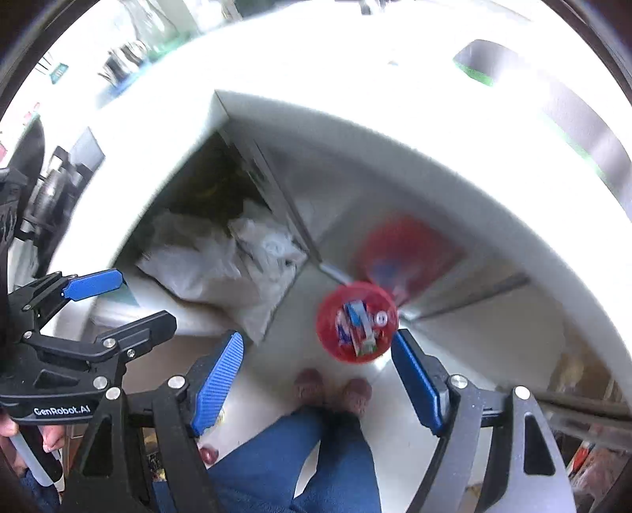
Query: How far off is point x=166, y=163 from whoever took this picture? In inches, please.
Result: 7.8in
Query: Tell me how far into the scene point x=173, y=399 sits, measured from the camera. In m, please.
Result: 0.064m
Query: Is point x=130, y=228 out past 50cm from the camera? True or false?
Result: false
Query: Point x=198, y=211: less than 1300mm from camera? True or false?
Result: true
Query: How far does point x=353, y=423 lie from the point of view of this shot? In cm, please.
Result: 63.5cm
